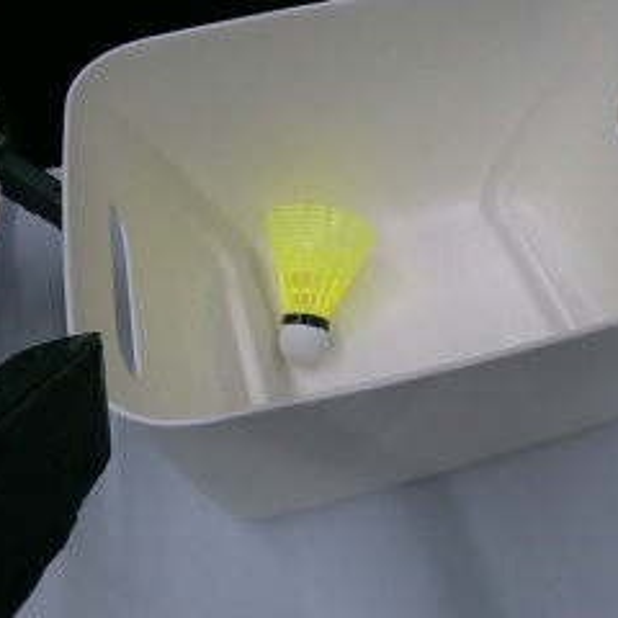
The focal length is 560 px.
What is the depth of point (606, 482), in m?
0.278
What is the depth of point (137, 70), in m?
0.245
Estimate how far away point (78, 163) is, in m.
0.216
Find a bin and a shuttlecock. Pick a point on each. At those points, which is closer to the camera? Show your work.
Bin: at (449, 387), depth: about 16.4 cm
Shuttlecock: at (318, 274), depth: about 30.9 cm
Comparison: 16.4 < 30.9
Closer to the camera: bin
